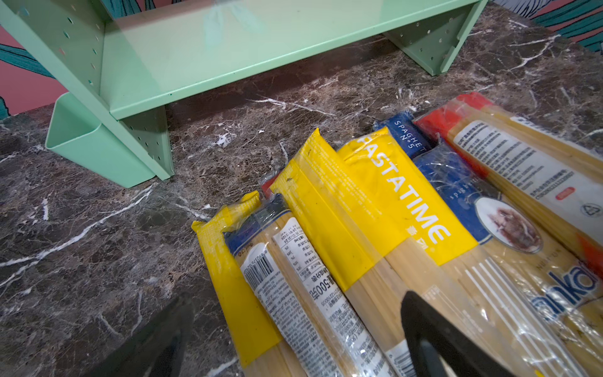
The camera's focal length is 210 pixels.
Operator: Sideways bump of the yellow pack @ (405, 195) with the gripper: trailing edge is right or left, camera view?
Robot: left
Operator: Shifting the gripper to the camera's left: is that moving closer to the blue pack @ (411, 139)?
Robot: no
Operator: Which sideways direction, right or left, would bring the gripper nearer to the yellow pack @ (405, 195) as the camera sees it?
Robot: right
